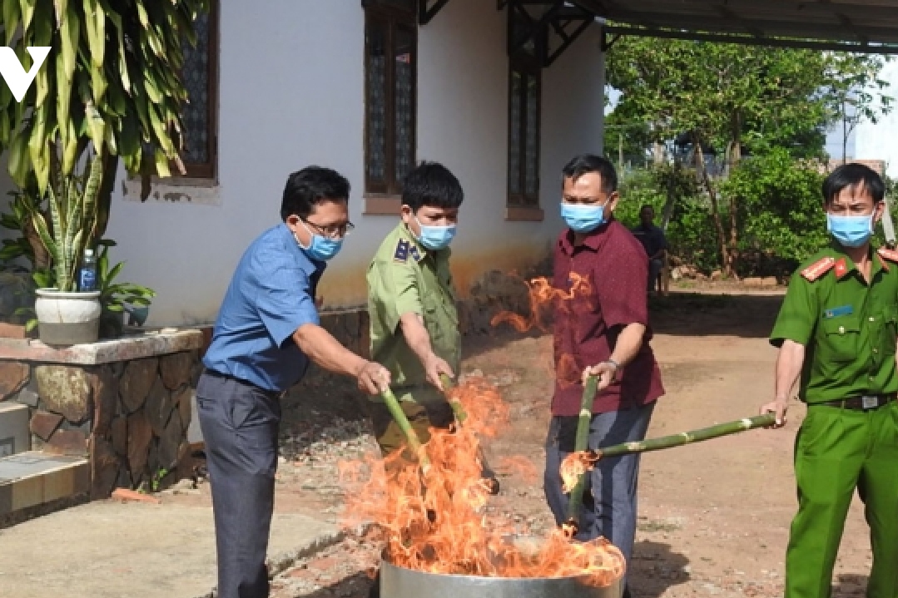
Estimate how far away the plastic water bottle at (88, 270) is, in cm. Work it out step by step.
Opposite edges: (87, 248), (87, 292)
Physical size ≈ 22.0 cm
Size in the image = 292 - 248 = 44 px
Focal length ≈ 1410 px
Distance = focal length · physical size / size in the image = 1410 · 22.0 / 44 = 705.0 cm
